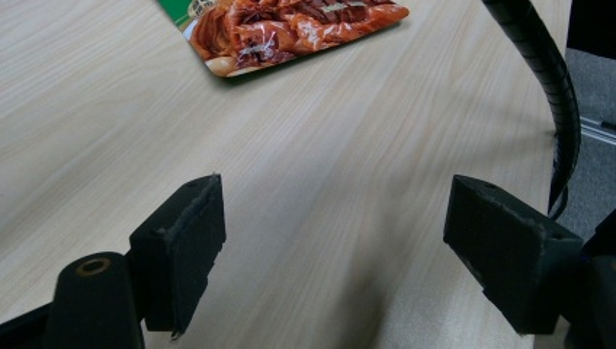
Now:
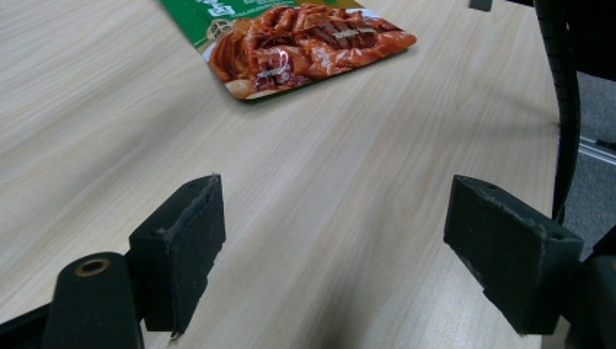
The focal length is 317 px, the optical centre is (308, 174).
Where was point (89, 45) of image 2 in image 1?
[64, 25]
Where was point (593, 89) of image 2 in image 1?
[599, 69]
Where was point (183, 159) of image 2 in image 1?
[160, 140]
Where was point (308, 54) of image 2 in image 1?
[294, 29]
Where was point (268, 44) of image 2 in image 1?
[251, 19]
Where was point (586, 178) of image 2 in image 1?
[590, 160]
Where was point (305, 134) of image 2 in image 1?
[290, 112]
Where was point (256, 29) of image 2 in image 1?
[240, 5]
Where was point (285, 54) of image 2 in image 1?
[269, 30]
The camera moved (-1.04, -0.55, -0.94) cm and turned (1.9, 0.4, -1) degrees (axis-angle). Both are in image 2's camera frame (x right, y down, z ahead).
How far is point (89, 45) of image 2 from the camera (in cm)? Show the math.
Same point in image 1: (64, 25)
Lens distortion: small
With the camera's turn undone = (64, 25) rotated by (-1.9, -0.4, 1) degrees = (67, 33)
Disparity in x = 67 − 89 = -22 px
Pixels from centre = 67 − 308 = -241 px
Depth = (focal length × move right − pixels from centre × move ahead) ÷ disparity = (317 × (-1.04) − (-241) × (-0.94)) ÷ (-22) = (-329.68 − 226.54) ÷ (-22) = -556.22 ÷ (-22) = 25.3 cm
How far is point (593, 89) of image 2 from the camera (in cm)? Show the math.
Same point in image 1: (599, 69)
Lens distortion: small
With the camera's turn undone = (599, 69) rotated by (-1.9, -0.4, 1) degrees = (594, 86)
Disparity in y = 86 − 89 = -3 px, too small to triangulate
Estimated depth ≈ 126.2 cm
